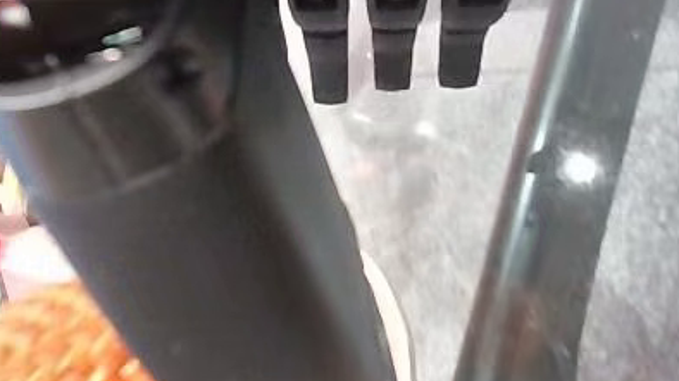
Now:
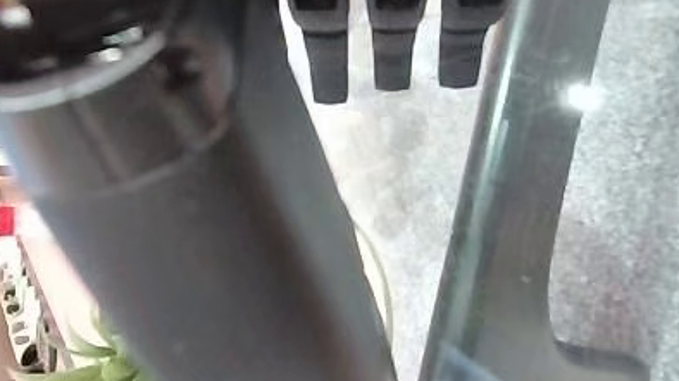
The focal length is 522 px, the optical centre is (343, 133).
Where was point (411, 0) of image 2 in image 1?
on the gripper
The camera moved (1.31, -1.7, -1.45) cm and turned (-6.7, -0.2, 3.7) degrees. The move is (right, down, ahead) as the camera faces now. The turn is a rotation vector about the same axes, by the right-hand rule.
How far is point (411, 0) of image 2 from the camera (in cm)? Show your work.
Same point in image 1: it moves with the camera, so can't triangulate
Depth by eye ≈ 12.8 cm
